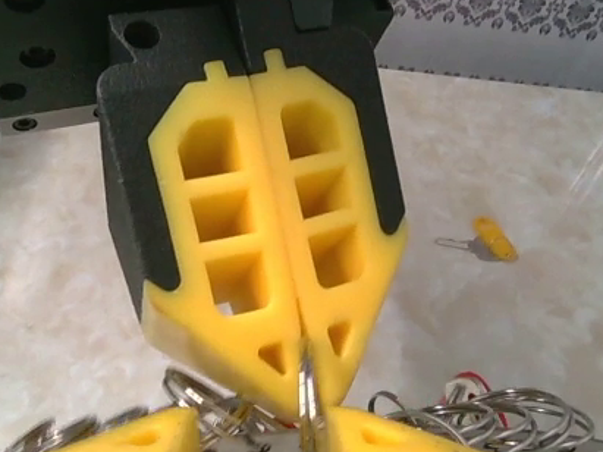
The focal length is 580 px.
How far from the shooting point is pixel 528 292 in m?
0.46

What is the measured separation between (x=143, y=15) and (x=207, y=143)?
26mm

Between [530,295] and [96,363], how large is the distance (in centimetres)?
32.4

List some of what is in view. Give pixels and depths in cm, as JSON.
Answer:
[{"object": "yellow-tagged key", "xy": [495, 241], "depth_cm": 48.8}]

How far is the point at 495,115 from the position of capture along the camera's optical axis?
2.075ft

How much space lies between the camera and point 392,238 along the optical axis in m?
0.11

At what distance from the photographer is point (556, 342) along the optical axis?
43.1 cm

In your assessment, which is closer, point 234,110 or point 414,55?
point 234,110

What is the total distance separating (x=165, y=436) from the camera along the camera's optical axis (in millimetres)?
78

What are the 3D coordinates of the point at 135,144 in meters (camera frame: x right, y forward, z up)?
(-0.027, 0.094, 0.014)

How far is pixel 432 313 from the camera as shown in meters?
0.43

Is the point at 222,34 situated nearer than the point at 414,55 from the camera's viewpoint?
Yes

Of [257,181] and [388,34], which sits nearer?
[257,181]

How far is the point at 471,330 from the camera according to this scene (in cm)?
42.5

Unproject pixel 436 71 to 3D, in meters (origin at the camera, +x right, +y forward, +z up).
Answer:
(0.171, 0.744, 0.197)

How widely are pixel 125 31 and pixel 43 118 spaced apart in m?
0.04

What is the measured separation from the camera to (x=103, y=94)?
9.3cm

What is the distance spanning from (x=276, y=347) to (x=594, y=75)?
78.9cm
